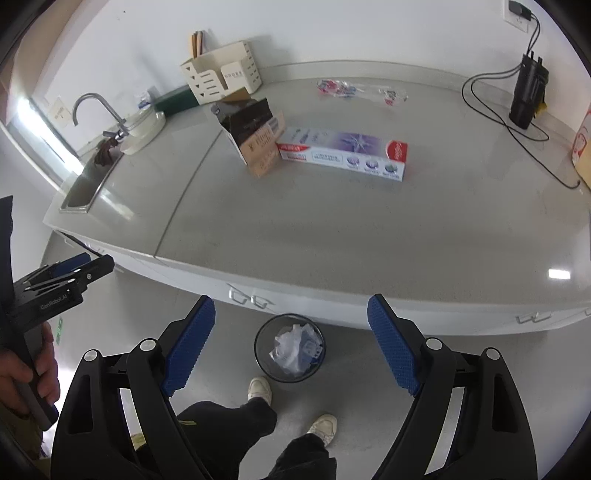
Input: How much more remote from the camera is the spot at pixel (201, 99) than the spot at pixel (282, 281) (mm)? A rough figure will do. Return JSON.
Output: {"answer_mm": 296}
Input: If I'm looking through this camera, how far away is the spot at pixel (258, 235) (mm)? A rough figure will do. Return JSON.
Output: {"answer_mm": 308}
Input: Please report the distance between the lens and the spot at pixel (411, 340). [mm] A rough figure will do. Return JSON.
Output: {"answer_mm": 74}
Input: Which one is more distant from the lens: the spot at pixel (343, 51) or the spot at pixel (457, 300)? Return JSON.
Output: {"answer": "spot at pixel (343, 51)"}
